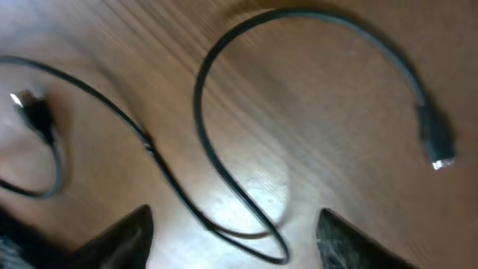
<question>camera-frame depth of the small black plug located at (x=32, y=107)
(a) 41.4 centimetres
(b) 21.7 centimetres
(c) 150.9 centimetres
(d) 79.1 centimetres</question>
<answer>(b)</answer>
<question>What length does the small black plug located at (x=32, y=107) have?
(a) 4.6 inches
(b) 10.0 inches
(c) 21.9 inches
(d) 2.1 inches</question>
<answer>(d)</answer>
